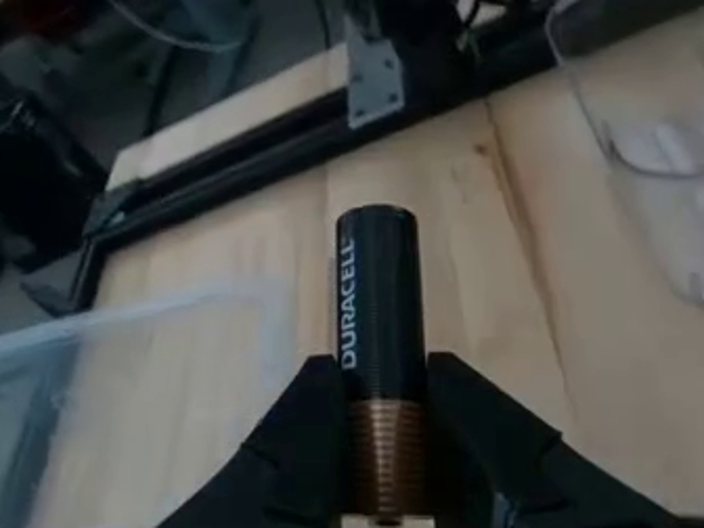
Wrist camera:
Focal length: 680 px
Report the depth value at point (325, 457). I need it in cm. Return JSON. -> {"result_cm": 7}
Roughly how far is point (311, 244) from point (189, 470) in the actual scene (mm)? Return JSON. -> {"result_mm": 191}
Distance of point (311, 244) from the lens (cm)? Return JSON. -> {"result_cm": 53}
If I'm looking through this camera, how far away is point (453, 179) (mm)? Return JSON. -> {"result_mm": 500}
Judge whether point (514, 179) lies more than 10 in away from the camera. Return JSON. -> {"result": true}
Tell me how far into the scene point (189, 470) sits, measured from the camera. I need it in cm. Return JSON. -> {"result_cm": 44}
